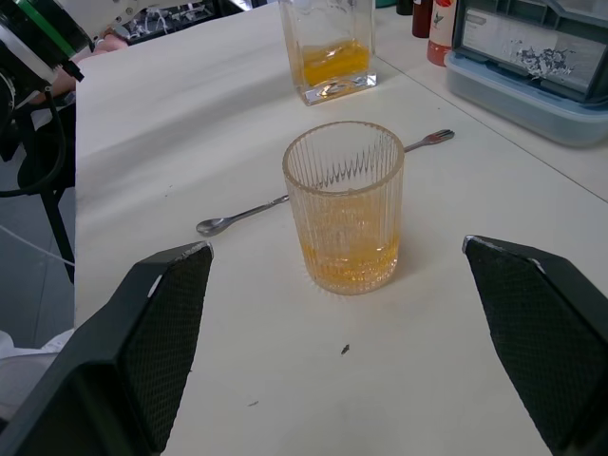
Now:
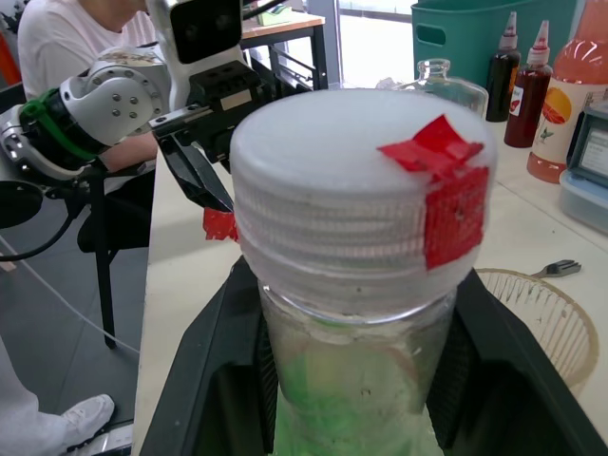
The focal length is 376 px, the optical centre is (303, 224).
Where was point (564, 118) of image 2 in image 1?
[450, 0]
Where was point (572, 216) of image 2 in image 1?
[456, 93]
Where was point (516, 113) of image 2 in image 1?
[418, 2]
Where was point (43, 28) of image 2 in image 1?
out of view
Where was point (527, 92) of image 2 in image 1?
out of view
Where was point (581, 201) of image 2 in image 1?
[461, 78]
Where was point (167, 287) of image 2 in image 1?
[95, 191]
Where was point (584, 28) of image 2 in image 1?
out of view
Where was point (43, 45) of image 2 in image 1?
out of view
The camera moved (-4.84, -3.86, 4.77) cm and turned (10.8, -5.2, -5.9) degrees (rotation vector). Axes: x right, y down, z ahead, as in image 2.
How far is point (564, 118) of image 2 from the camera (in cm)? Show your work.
Match in image 1: (450, 0)
Lens distortion: small
Without the rotation = (450, 0) rotated by (-10.8, 5.2, 5.9) degrees = (494, 97)
Parallax in x = 494 - 564 = -70 px
Pixels from centre = 494 - 303 = 191 px
Depth = (focal length * move right - pixels from centre * move ahead) / parallax = (376 * (-4.84) - 191 * 4.77) / (-70) = (-1819.84 - 911.07) / (-70) = -2730.91 / (-70) = 39.0 cm
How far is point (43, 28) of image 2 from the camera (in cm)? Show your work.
Match in image 1: out of view, so can't triangulate
Depth by eye ≈ 77.3 cm
